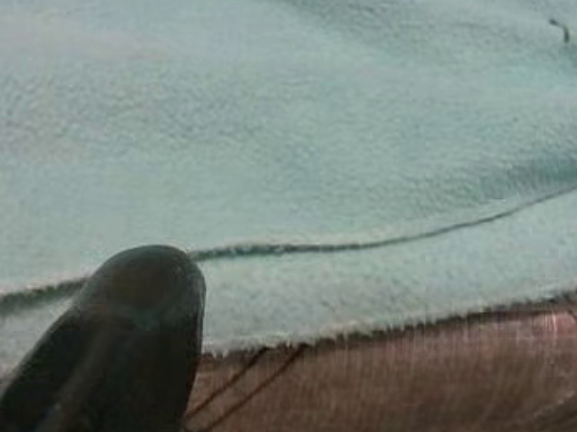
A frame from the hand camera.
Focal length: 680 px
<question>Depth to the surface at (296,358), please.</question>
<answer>18.1 cm</answer>
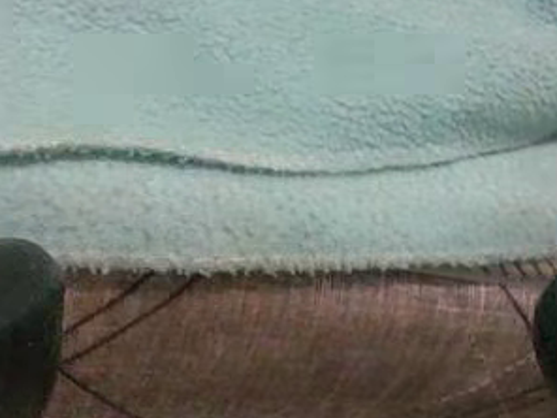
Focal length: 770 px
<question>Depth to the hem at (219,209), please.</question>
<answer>16.9 cm</answer>
